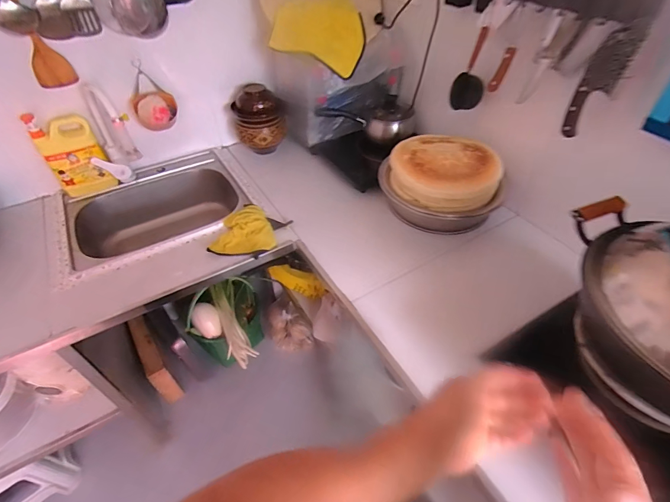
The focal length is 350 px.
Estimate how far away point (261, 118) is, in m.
1.150
